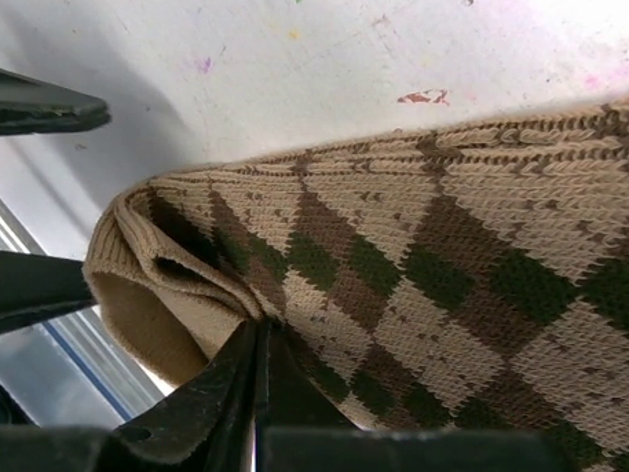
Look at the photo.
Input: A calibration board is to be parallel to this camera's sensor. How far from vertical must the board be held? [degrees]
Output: 39
